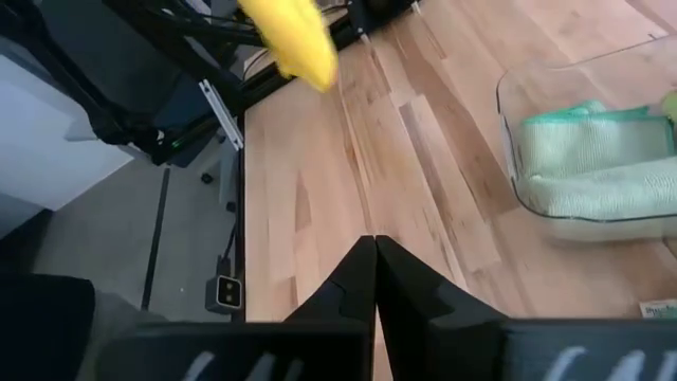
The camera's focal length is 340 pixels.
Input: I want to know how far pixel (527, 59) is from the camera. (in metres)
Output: ~0.460 metres.
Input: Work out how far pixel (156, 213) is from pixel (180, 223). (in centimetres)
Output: ~34.7 centimetres.
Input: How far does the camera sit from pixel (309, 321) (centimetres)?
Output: ~5.7 centimetres.
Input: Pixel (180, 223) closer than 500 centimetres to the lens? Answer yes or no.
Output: Yes.
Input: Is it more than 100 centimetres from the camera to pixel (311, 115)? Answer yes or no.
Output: No.
